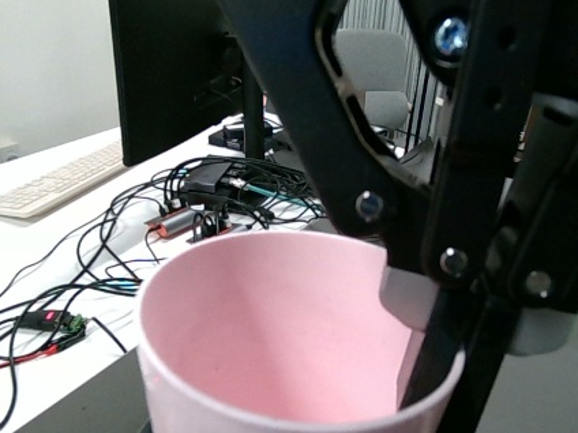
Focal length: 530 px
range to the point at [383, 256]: 5.2 inches
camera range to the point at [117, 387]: 25.6 inches
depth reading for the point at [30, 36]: 89.4 inches
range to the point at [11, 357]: 27.5 inches
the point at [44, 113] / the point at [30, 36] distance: 12.3 inches
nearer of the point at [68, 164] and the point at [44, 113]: the point at [68, 164]
